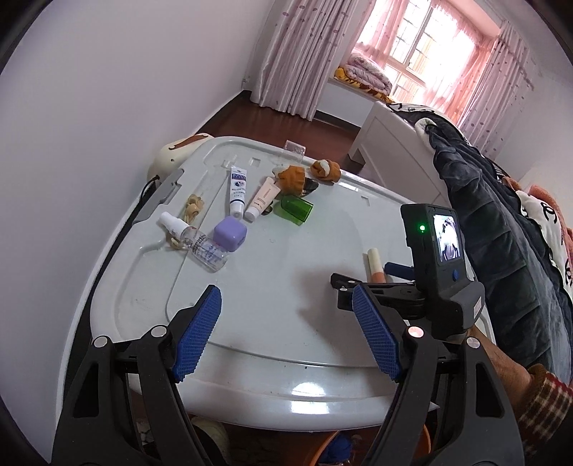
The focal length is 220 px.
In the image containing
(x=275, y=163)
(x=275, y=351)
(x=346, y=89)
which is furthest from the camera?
(x=346, y=89)

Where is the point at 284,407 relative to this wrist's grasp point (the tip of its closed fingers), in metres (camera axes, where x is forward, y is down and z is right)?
(0.016, 0.116, -0.003)

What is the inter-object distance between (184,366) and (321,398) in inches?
6.32

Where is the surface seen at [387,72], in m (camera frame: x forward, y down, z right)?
(1.907, -1.912, 1.184)

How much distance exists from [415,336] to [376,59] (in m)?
2.81

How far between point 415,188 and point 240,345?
85.8 centimetres

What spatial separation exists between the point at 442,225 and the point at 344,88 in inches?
78.75

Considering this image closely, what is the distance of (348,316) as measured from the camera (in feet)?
0.77

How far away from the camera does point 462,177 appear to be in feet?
1.64

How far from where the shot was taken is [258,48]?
131.5cm

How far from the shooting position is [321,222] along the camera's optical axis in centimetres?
33.2

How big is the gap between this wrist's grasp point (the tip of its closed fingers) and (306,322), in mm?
104

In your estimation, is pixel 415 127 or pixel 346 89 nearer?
pixel 415 127

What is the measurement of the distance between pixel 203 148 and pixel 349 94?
6.163 ft

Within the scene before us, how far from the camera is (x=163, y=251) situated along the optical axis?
21.1 centimetres

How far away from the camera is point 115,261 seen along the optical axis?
0.574ft

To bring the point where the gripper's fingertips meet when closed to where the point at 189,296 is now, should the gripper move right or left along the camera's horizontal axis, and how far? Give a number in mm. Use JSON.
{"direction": "left", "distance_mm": 95}

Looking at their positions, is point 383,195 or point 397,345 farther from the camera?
point 383,195

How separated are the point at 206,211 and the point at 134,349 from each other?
0.733 feet

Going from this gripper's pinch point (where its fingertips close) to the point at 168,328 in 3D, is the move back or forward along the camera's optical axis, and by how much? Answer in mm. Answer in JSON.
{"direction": "back", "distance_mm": 60}

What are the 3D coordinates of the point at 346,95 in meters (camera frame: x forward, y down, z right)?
(1.682, -1.262, 0.533)

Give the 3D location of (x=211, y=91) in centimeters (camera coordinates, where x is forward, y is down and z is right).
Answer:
(88.2, -70.3, -38.3)

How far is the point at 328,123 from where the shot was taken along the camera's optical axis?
1.90 m

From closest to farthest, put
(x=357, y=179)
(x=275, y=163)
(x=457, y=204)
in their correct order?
(x=275, y=163) → (x=357, y=179) → (x=457, y=204)

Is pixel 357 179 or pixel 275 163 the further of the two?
pixel 357 179

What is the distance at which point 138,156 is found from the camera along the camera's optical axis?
0.49 meters

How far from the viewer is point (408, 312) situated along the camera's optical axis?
15.5 centimetres
